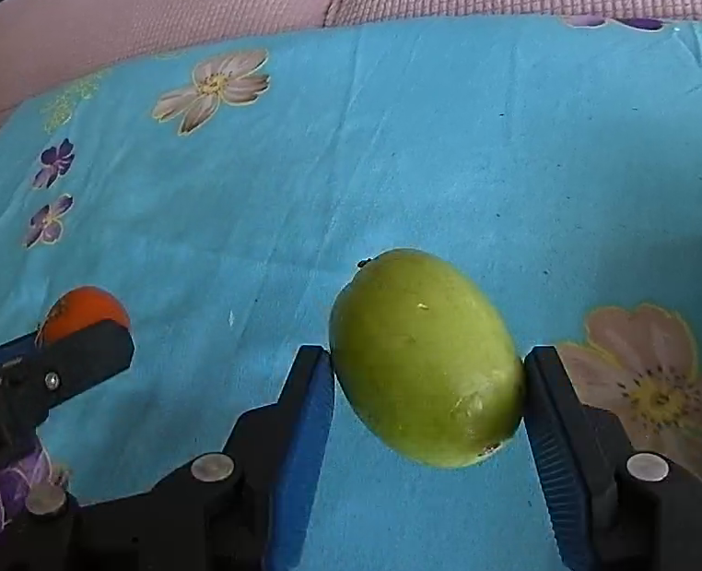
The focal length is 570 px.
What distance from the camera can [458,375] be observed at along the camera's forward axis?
10.7cm

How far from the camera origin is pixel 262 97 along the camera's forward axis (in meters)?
0.325

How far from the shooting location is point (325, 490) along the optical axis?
184 mm

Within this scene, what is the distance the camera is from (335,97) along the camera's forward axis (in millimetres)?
298

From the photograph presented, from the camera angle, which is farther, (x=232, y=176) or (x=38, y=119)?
(x=38, y=119)

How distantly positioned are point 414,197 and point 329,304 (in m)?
0.059

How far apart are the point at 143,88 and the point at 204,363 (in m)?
0.251

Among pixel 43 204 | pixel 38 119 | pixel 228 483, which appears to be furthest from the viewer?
pixel 38 119

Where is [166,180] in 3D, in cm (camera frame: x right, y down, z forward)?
(-10.8, -5.8, 31.2)

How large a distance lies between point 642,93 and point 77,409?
0.303m

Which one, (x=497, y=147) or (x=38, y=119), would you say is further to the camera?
(x=38, y=119)

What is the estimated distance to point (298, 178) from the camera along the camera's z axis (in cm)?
27.3

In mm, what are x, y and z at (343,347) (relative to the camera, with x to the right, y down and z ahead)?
(-2, 13, 118)

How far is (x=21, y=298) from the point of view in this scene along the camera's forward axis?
0.304m

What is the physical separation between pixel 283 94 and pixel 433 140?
0.112 m

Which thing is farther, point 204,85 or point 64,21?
point 64,21

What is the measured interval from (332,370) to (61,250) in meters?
0.260

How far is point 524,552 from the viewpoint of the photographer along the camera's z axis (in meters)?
0.150

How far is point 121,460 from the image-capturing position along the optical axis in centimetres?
22.0

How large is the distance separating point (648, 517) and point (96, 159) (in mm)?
380

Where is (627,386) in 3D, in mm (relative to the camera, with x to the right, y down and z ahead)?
(88, 35, 166)

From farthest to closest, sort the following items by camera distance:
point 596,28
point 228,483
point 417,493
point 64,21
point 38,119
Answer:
point 64,21 > point 38,119 > point 596,28 > point 417,493 > point 228,483

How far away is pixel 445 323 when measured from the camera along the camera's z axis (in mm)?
110
